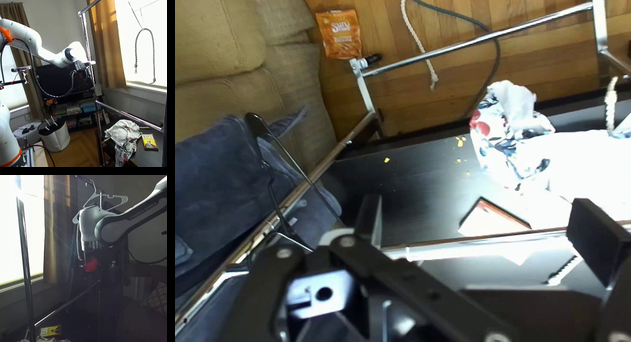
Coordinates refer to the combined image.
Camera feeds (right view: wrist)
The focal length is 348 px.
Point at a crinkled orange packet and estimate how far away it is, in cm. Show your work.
Pixel: (339, 33)
Edge pixels: (320, 37), (360, 32)
Apparent size = sqrt((360 - 320)^2 + (37 - 32)^2) = 40 px
Physical size ≈ 14.3 cm
Distance from the camera = focal length * physical size / apparent size = 348 * 14.3 / 40 = 124.4 cm
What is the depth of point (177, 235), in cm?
51.0
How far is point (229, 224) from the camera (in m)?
0.614
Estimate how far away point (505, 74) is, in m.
1.130
